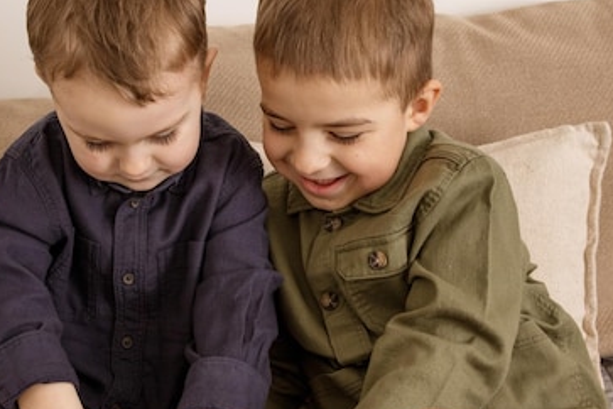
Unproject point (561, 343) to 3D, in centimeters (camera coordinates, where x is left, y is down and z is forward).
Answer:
(-28, 15, 131)

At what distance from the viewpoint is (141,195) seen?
126cm

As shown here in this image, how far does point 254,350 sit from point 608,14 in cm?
82

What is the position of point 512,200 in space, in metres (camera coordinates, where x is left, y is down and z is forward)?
(-0.22, 0.00, 1.28)

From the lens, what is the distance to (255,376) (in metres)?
1.21

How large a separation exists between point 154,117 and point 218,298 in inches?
8.6

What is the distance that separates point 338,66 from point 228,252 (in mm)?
247

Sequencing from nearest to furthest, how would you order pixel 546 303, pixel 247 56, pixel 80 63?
pixel 80 63 → pixel 546 303 → pixel 247 56

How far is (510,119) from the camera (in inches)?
64.2

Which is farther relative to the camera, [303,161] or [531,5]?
[531,5]

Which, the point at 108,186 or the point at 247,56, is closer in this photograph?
the point at 108,186

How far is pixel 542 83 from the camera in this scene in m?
1.66

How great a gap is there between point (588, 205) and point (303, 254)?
42cm

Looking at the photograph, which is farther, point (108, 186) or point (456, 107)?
point (456, 107)

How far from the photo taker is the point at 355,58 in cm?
116

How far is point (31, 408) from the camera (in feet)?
3.84

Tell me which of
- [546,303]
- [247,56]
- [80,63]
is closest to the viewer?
[80,63]

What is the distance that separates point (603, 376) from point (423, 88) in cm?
57

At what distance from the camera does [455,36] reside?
170cm

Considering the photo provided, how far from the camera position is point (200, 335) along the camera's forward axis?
1241mm

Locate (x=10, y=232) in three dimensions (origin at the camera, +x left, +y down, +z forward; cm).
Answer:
(32, 3, 125)

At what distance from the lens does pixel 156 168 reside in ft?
3.95

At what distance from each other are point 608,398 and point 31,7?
88 cm
